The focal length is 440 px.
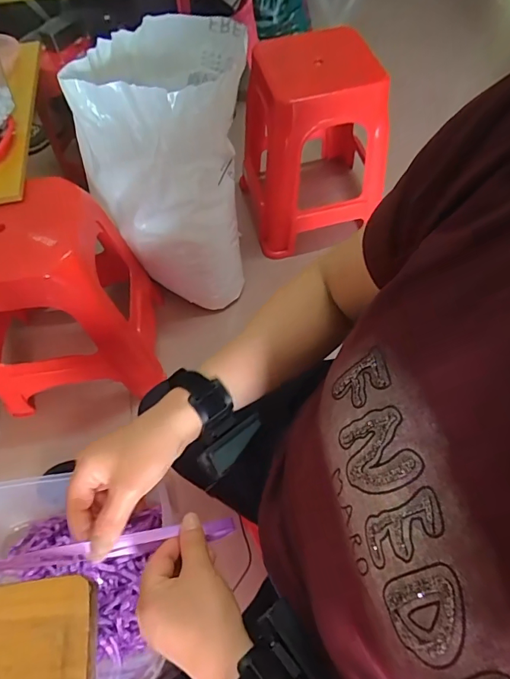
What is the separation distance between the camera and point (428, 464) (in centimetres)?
22.6

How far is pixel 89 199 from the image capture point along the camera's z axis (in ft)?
3.09

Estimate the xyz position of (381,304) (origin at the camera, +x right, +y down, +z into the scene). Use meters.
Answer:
(0.080, -0.022, 0.277)

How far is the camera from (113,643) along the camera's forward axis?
864mm

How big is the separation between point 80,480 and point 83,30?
1.60 m

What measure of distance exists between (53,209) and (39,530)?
0.71m

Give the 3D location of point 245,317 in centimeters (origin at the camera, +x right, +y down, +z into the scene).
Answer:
(-3.2, -7.2, 145.5)

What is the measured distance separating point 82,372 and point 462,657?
0.98m

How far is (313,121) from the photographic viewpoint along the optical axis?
42.07 inches

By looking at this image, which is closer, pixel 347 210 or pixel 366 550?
pixel 366 550

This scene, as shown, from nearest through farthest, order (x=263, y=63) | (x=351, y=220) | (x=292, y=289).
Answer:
(x=292, y=289) < (x=263, y=63) < (x=351, y=220)

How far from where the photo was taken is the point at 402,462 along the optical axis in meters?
0.23

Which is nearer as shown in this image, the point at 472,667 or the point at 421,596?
the point at 472,667

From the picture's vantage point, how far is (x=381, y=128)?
1.15 metres

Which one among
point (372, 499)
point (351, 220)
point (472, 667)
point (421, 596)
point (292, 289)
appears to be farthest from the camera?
point (351, 220)

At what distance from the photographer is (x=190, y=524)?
0.40 metres

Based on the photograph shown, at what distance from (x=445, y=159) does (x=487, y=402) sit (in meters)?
0.14

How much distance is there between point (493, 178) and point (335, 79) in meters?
0.99

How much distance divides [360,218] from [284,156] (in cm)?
33.1

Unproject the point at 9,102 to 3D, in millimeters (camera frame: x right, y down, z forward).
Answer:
(-529, -511, 947)

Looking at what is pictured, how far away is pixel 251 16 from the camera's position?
1.64m

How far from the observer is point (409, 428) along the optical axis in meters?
0.23

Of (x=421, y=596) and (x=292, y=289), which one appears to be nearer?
(x=421, y=596)
